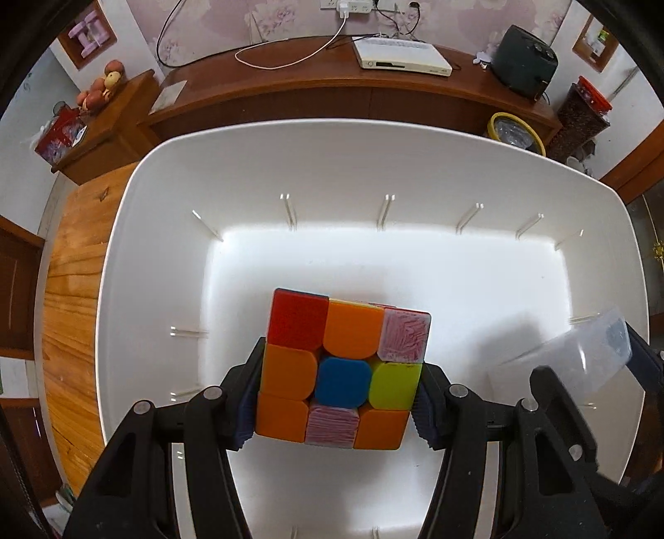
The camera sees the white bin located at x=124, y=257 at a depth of eight centimetres.
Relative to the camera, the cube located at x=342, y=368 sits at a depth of eight centimetres.
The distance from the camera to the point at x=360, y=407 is eight centimetres.
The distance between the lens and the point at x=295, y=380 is eight centimetres.
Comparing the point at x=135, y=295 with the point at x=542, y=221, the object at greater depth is the point at x=542, y=221.
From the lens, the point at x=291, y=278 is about sixteen centimetres away.
